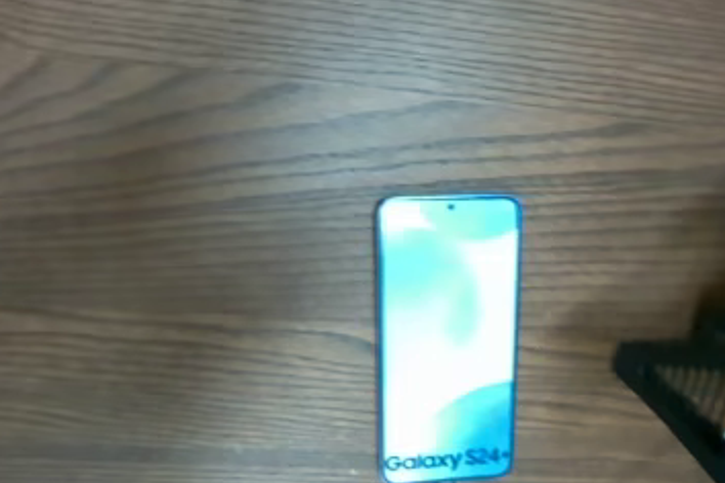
### Does the phone surpass 20 cm in width?
No.

